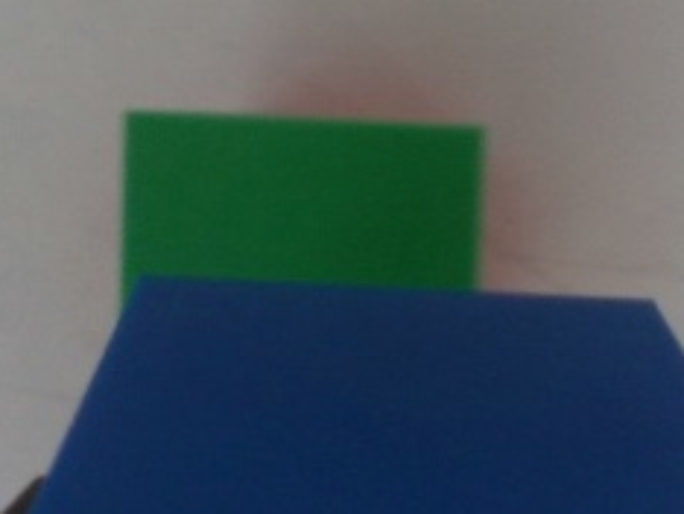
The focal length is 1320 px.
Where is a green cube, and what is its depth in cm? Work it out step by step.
Pixel: (282, 200)
Edges: (124, 204), (477, 204)
Size in the image = 477 − 124 = 353 px
Real size ≈ 5.7 cm
Distance from the camera = focal length × real size ÷ size in the image = 1320 × 5.7 ÷ 353 = 21.3 cm
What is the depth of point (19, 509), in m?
0.12
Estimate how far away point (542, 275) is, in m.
0.27
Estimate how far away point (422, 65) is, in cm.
27.2
